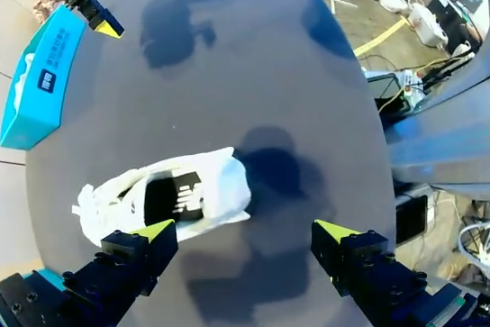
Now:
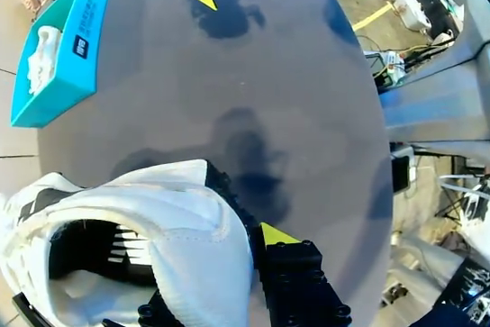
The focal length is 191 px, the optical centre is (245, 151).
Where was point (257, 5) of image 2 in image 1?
[209, 22]
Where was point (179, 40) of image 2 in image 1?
[123, 74]
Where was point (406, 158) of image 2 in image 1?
[424, 197]
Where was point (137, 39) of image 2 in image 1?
[93, 72]
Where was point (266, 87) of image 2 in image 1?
[202, 132]
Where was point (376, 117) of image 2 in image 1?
[377, 168]
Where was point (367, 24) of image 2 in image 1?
[381, 42]
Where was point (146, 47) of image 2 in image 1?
[98, 82]
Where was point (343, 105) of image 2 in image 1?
[322, 154]
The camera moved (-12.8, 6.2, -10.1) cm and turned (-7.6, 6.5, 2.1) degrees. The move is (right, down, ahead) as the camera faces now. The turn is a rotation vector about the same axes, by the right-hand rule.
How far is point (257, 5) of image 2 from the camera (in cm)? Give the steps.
In image 1: (209, 22)
Lens distortion: too large to triangulate
Depth ~ 34.2 cm
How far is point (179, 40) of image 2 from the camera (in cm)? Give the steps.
In image 1: (123, 74)
Lens distortion: too large to triangulate
Depth ~ 34.0 cm
